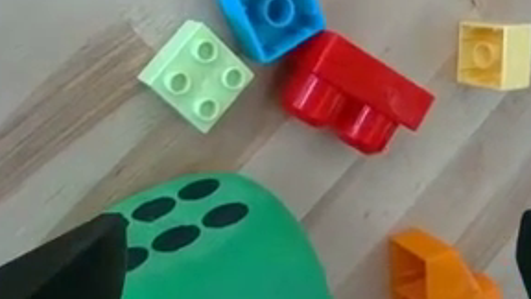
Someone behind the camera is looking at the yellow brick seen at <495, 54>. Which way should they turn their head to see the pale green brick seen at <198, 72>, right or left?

left

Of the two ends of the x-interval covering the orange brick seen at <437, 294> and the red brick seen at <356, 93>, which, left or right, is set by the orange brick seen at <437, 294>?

right

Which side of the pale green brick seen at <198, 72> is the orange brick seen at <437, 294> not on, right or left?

left

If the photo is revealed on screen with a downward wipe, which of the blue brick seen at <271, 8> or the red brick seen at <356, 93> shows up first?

the blue brick

